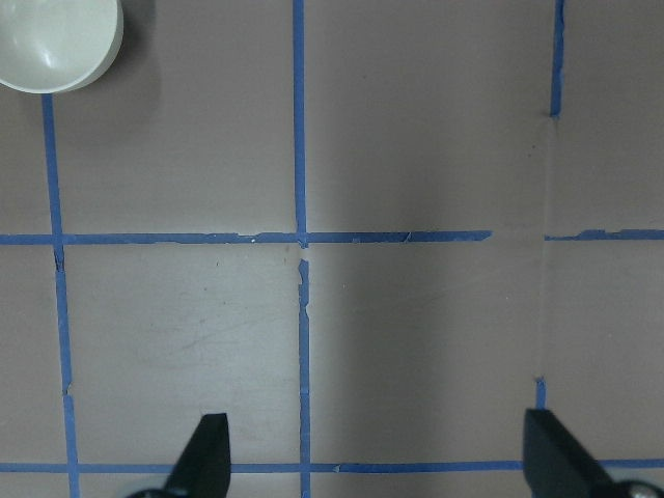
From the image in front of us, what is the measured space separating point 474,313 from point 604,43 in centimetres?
28.2

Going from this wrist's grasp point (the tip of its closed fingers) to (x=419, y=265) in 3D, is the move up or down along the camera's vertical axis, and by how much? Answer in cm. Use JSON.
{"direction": "up", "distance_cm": 4.4}

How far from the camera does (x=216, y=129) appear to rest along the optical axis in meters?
0.457

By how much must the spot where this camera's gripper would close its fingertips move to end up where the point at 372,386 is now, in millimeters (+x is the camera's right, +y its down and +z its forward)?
(26, 79, 325)

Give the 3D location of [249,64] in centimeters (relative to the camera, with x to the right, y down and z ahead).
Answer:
(-8.0, -17.4, 45.0)

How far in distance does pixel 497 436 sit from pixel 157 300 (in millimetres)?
369

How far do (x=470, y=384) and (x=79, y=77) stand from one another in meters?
0.471

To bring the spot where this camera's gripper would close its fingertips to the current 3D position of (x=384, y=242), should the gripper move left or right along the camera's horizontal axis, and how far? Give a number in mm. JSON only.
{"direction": "right", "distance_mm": 36}

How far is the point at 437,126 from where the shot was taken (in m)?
0.456

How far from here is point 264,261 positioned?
471 millimetres

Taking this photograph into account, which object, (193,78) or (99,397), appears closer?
(193,78)

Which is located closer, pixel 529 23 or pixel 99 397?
pixel 529 23

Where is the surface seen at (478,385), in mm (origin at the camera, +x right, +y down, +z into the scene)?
(145, 135, 484)

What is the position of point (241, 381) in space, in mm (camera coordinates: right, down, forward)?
(-94, 131, 485)

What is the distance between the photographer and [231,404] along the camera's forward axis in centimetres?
48.8

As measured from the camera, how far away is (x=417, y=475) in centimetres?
49.6

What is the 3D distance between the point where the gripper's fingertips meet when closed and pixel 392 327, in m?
0.321

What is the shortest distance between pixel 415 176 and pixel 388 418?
244mm

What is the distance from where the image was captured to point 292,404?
48.8 centimetres

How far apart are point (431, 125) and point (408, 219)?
9.2 centimetres

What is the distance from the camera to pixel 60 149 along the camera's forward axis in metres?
0.459

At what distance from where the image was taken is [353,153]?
0.459 meters

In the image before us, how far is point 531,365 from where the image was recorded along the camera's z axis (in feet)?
1.578

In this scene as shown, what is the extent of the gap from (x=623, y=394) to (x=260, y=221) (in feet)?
1.324
